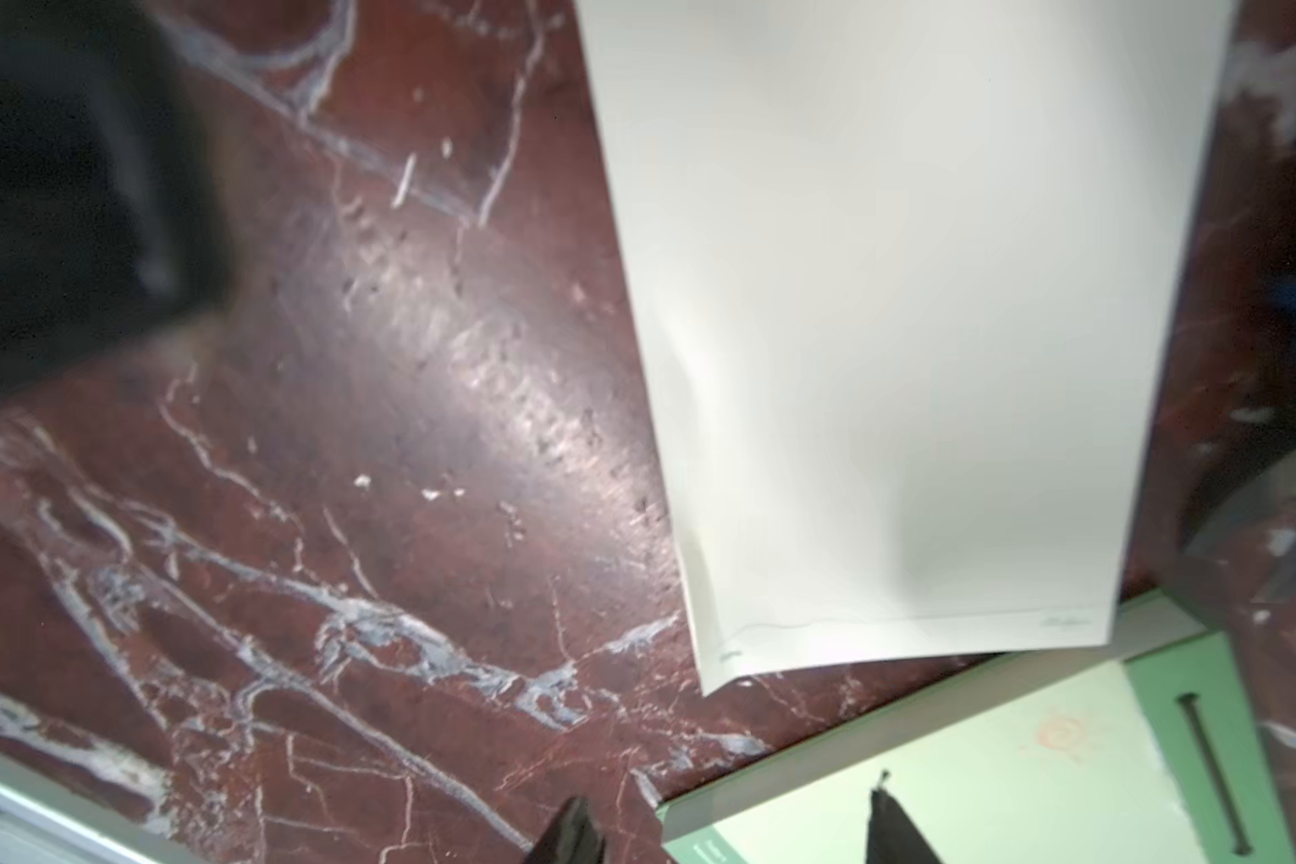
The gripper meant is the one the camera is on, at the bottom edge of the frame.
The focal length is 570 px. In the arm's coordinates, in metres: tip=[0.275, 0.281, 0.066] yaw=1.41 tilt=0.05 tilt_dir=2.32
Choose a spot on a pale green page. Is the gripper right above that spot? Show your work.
Pale green page: at (1037, 791)
Where the gripper would land: (725, 634)
Gap right in the picture ≈ 0.079 m
Gap up in the picture ≈ -0.037 m
Picture right, in the arm's axes = (cos(yaw), sin(yaw)) = (cos(1.41), sin(1.41)) = (0.160, 0.987)
Picture up, in the arm's axes = (-sin(yaw), cos(yaw)) = (-0.987, 0.160)
Move = gap right × picture right + gap up × picture up = 0.079 × (0.160, 0.987) + (-0.037) × (-0.987, 0.160) = (0.049, 0.072) m
Goal = tip + move = (0.275, 0.281) + (0.049, 0.072) = (0.324, 0.353) m
Distance to move = √(0.049² + 0.072²) = 0.087 m
Lined up (within 0.02 m)? 0.087 ≥ 0.02, so no
